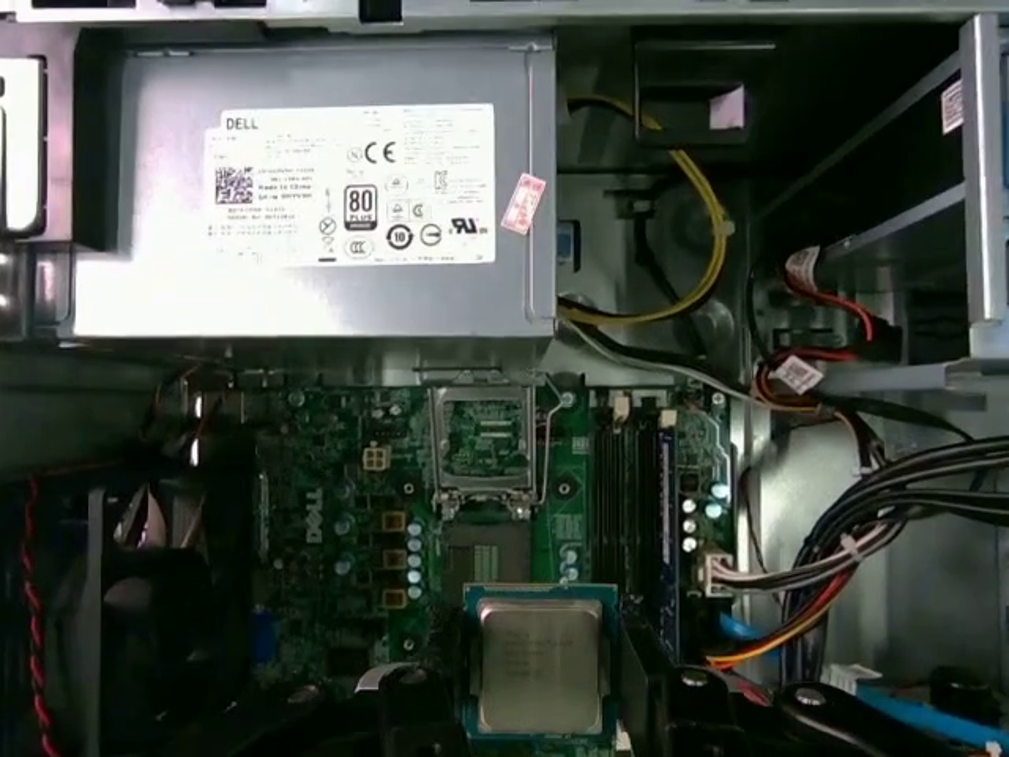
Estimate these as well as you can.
the power supply at (316, 190) tip-to-tip length	116 mm
the power supply at (316, 190) width (real)	78 mm
true distance the power supply at (316, 190) to the cpu at (541, 663)	133 mm
closer: the socket at (478, 552) or the cpu at (541, 663)	the cpu
